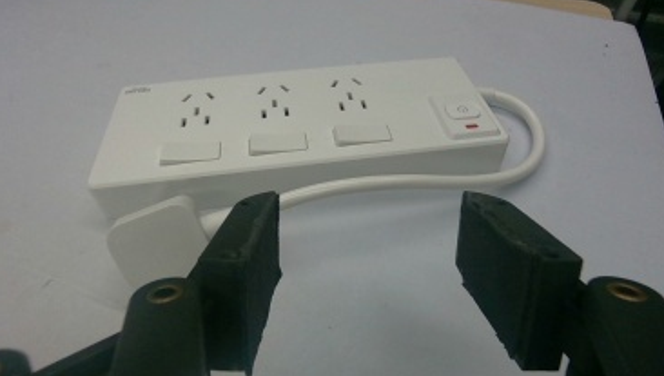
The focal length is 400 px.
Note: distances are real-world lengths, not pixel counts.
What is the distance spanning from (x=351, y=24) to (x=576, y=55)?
0.18 m

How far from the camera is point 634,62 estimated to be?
0.30 meters

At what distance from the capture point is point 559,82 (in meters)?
0.28

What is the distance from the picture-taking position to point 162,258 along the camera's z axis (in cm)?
16.1

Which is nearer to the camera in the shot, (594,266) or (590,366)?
(590,366)

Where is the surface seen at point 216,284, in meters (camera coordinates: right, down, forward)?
(-0.021, 0.017, 0.071)

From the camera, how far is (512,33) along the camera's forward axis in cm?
33.5

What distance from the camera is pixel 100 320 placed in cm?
16.6

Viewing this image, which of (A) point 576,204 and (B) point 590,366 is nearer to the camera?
(B) point 590,366

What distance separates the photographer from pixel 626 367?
0.169 feet

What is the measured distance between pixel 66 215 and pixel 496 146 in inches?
9.00

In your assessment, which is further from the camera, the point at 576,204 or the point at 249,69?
the point at 249,69

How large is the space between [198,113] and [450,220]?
0.15 metres

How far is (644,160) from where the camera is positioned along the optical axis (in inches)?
9.05

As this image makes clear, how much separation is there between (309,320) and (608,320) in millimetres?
123

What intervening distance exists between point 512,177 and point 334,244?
100 mm

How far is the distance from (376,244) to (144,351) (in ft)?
0.48

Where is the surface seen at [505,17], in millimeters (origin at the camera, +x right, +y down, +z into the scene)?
(156, -153, 356)

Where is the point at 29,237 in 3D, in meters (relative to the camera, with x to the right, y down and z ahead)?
(-0.152, 0.025, 0.197)

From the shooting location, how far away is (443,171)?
0.701 ft

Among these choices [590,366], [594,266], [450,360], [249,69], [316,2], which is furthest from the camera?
[316,2]

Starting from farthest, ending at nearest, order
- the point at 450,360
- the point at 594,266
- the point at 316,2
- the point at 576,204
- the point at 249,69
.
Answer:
the point at 316,2 > the point at 249,69 > the point at 576,204 > the point at 594,266 > the point at 450,360

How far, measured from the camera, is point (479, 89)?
0.26 metres
